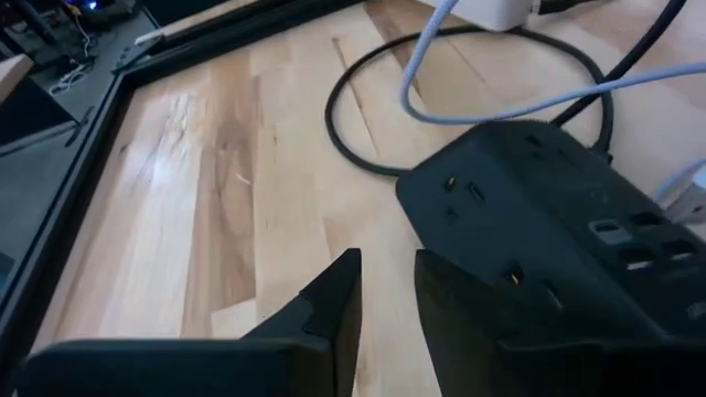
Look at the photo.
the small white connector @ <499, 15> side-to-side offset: 10.5cm to the right.
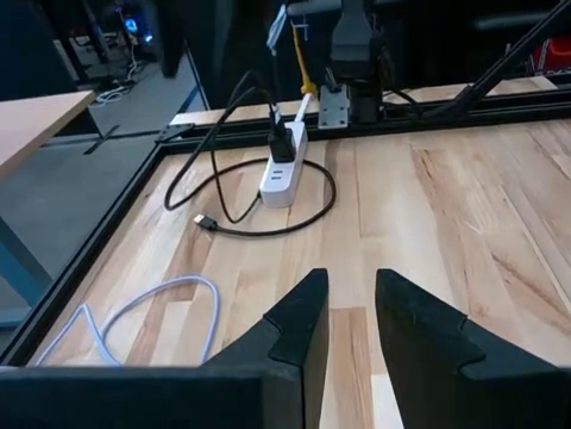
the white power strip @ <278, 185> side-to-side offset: 6.3cm to the left.
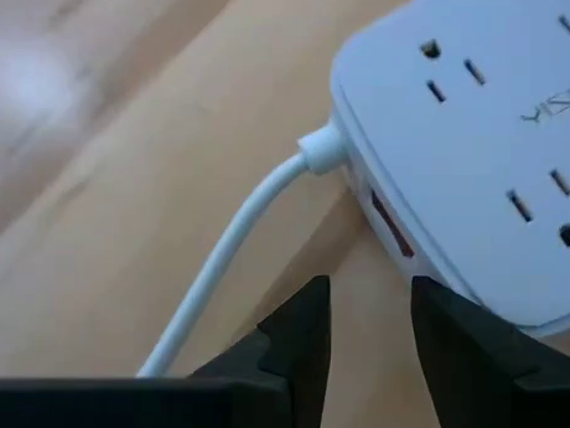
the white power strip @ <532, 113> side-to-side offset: 4.1cm to the right.
